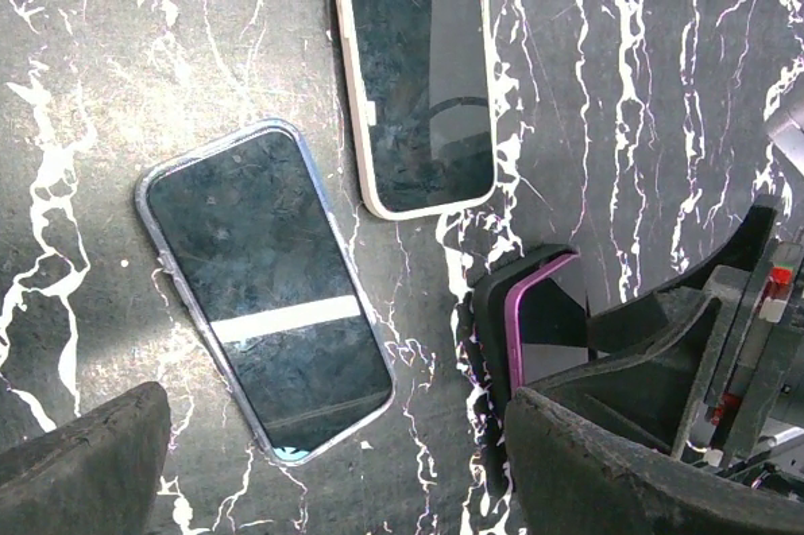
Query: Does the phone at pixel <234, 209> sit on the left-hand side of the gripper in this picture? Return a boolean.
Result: True
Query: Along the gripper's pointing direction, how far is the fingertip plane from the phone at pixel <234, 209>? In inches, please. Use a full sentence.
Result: The approach-axis offset between the TCP and the phone at pixel <234, 209> is 4.5 inches.
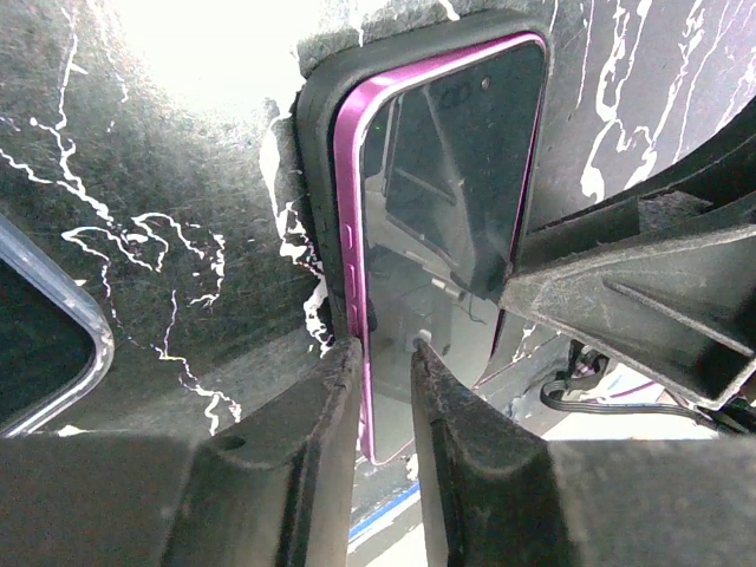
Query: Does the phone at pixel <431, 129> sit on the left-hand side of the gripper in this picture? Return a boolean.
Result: False
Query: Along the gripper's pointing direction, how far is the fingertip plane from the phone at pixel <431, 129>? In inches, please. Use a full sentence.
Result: The approach-axis offset between the TCP and the phone at pixel <431, 129> is 1.1 inches.
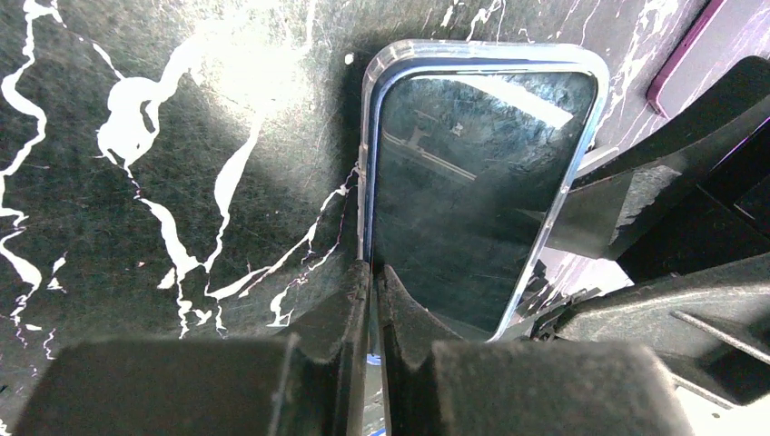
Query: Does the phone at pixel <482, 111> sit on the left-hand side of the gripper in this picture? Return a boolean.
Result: False
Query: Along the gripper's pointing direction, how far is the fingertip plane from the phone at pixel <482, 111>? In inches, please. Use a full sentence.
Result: The approach-axis offset between the TCP and the phone at pixel <482, 111> is 0.7 inches.
